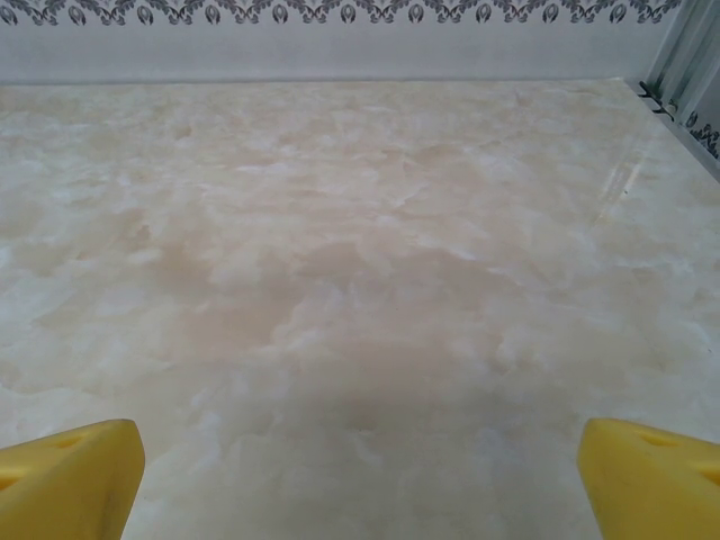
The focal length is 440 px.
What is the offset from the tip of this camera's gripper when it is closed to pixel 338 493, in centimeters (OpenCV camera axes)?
(-0.9, 4.6, 7.0)

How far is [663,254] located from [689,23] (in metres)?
0.281

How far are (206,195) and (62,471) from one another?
232mm

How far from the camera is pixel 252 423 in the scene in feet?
0.595

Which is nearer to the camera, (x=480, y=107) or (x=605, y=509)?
(x=605, y=509)

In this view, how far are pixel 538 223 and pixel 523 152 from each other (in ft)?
0.255

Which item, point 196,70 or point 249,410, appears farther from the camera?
point 196,70

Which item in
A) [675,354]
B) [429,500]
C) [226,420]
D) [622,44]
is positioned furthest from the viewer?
[622,44]

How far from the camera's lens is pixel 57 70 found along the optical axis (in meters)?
0.403

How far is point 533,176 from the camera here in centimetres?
29.7

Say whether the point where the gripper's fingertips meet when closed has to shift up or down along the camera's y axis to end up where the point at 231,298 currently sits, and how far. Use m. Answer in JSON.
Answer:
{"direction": "up", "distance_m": 0.023}

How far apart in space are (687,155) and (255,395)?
336mm

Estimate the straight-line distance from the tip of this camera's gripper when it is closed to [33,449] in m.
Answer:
0.061

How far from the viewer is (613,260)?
24.4cm

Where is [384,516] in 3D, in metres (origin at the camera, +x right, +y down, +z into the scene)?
(0.009, 0.087, 0.158)

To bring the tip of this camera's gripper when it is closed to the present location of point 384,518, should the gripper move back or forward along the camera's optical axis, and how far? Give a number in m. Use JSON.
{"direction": "forward", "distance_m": 0.065}

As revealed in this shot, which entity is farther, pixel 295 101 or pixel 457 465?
pixel 295 101

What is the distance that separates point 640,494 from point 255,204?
0.803ft

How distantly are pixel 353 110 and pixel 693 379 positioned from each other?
0.936 feet

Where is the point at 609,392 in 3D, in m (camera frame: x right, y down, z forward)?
(0.108, 0.051, 0.191)

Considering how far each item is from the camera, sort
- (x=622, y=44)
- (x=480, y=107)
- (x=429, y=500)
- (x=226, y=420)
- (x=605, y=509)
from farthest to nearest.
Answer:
1. (x=622, y=44)
2. (x=480, y=107)
3. (x=226, y=420)
4. (x=429, y=500)
5. (x=605, y=509)

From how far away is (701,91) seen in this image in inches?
15.77

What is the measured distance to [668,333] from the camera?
211mm

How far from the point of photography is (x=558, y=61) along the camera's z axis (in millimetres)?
414

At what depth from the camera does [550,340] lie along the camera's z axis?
0.209 m

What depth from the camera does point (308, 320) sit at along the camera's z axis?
21.7 cm

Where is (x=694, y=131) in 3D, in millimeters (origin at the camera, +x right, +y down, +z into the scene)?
(315, -135, 412)
